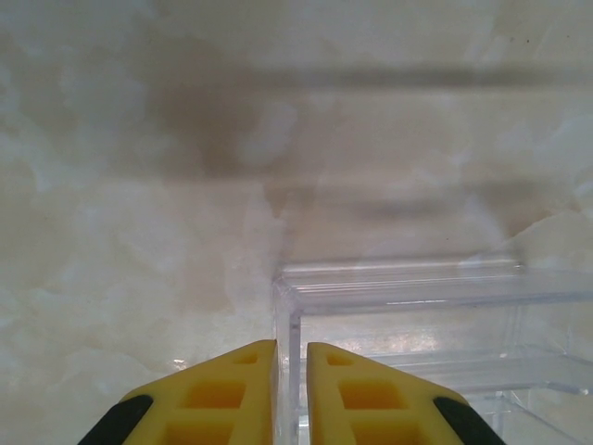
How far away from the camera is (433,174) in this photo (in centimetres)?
13.7

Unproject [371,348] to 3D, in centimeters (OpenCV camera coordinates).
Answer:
(3.5, 5.2, 15.6)

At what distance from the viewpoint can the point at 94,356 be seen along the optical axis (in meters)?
0.147

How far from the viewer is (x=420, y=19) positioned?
122 mm

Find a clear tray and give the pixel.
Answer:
(417, 286)

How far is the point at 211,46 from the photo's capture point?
12.0cm

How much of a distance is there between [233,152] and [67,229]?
68 mm

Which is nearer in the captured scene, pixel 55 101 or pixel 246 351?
pixel 246 351

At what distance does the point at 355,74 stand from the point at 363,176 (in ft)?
0.117

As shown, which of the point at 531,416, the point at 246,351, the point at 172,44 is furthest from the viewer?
the point at 531,416

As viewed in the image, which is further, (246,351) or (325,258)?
(325,258)

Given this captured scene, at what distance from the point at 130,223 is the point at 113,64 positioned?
54mm

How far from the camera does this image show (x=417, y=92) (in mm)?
128

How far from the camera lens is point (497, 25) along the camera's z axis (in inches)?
4.89

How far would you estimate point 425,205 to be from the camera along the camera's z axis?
5.51 inches

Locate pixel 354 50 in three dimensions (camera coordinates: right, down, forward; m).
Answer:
(0.022, -0.059, 0.123)

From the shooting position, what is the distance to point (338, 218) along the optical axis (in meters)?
0.139

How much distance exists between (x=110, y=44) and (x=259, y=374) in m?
0.112
